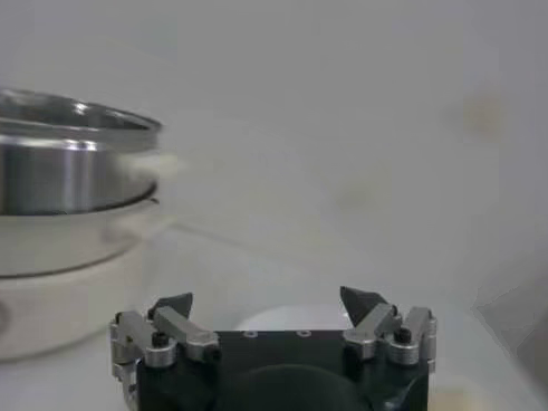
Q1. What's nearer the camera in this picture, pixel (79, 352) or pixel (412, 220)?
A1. Pixel (79, 352).

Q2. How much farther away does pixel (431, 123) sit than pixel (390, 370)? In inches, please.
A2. 17.6 inches.

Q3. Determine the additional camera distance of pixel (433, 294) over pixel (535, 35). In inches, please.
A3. 3.9 inches.

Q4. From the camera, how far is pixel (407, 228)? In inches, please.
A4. 24.9 inches.

